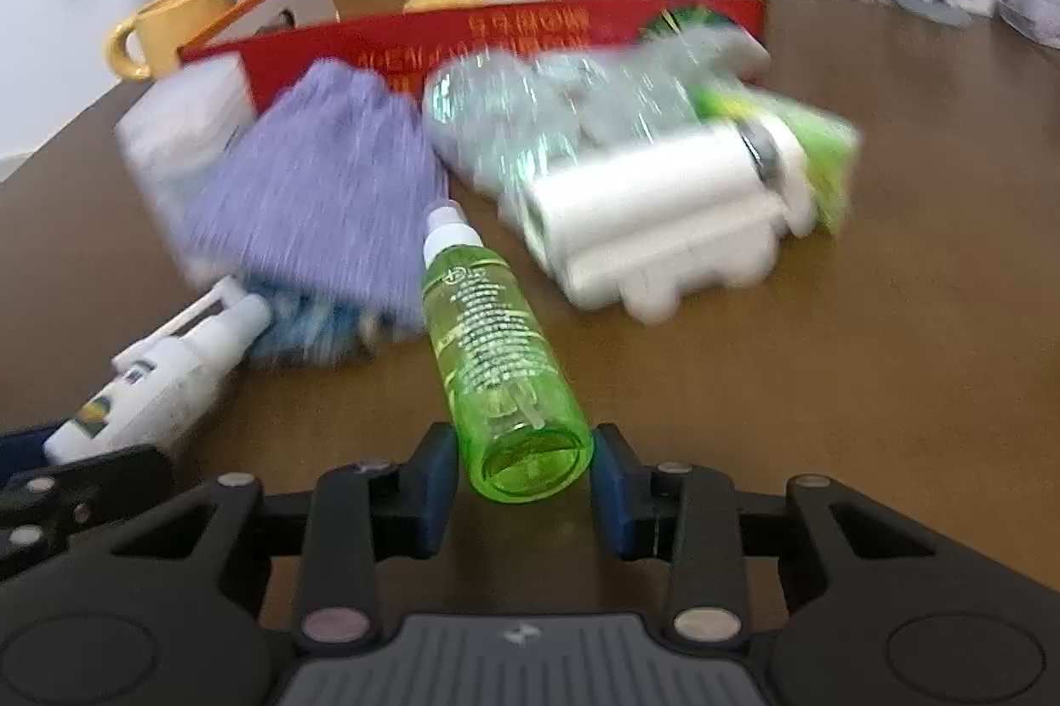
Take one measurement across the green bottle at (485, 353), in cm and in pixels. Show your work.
Real size ≈ 2.5 cm
Edges: (440, 368), (542, 335)
Size in pixels = √((542 - 440)² + (368 - 335)²) = 107 px
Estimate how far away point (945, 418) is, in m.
0.17
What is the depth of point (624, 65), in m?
0.26
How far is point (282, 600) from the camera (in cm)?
13.6
